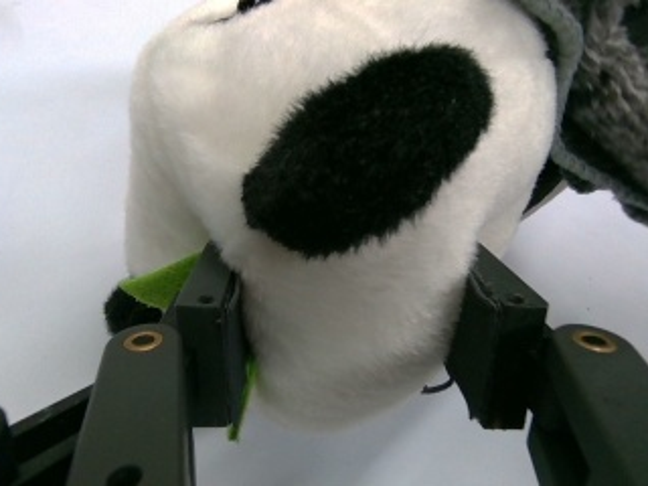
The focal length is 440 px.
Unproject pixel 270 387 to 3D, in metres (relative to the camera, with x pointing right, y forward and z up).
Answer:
(-0.011, 0.092, -0.030)

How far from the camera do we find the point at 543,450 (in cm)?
6.9

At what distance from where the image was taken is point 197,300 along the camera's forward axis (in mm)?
74

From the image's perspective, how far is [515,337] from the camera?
2.92 inches

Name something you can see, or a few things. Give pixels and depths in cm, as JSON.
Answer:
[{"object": "plush panda", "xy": [349, 221], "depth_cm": 7.4}]

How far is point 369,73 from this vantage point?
8.0cm

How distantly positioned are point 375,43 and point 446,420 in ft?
0.515

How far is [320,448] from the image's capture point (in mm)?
157

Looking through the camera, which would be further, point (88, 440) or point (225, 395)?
point (225, 395)

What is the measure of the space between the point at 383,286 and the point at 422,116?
0.115 feet

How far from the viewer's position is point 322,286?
8.0 cm

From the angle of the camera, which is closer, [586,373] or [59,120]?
[586,373]

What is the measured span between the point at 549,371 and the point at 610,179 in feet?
0.290

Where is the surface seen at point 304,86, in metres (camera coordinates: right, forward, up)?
(-0.004, 0.081, 0.029)

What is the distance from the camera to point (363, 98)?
88mm

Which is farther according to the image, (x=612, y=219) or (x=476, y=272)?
(x=612, y=219)

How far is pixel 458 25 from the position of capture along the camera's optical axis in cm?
8.1

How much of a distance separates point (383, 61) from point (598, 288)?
0.260 m
